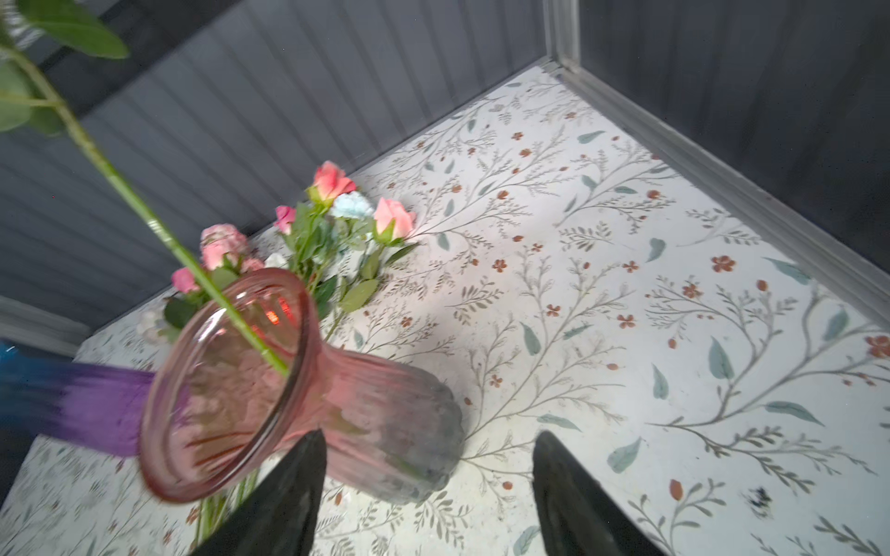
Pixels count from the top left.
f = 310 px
**Tell me the distance from the camera to the vase at (226, 412).**
167 millimetres

**How far apart sideways are the gripper tips and the vase at (226, 412), and in what direction?**
106 millimetres to the left

